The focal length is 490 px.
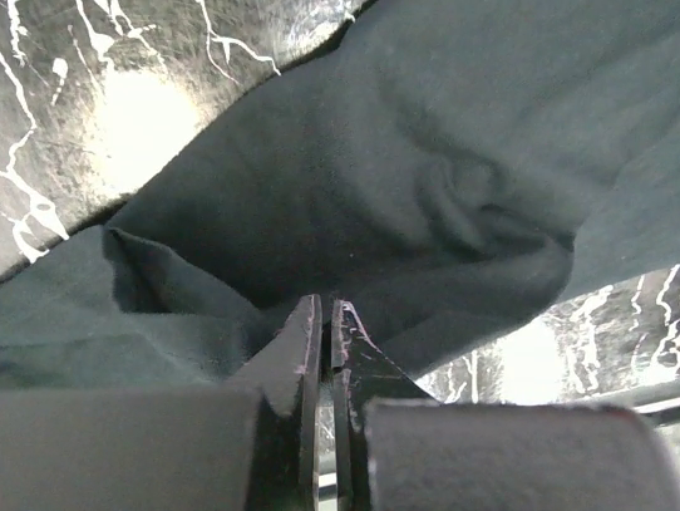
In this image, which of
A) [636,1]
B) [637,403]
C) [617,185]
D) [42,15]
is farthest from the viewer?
[637,403]

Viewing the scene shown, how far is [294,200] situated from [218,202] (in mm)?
37

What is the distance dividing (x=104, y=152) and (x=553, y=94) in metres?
0.214

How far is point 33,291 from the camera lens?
0.798 feet

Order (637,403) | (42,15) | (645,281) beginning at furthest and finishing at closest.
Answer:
1. (637,403)
2. (645,281)
3. (42,15)

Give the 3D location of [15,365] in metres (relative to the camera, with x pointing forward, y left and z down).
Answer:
(0.265, 0.178, 0.061)

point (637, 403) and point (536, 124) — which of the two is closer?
point (536, 124)

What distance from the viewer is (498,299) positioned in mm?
276

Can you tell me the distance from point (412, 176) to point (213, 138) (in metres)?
0.098

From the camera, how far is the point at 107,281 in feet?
0.803

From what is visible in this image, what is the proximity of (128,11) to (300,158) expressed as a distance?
9.5 cm

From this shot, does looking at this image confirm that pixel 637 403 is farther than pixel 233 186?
Yes

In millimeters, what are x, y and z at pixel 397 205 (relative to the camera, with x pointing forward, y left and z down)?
(251, -29, -26)

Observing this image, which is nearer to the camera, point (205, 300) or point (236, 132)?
point (236, 132)

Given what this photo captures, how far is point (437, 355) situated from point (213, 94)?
178mm

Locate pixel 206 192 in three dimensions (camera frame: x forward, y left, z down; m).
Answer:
(0.236, 0.065, -0.030)

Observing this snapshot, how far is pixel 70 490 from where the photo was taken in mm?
30

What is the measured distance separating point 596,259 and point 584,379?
93 mm

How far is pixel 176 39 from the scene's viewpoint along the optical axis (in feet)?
0.679

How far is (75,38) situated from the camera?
7.93 inches

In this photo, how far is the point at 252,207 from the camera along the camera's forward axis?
0.244 metres

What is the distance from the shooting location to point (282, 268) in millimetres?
261

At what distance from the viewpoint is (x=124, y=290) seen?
0.250 metres
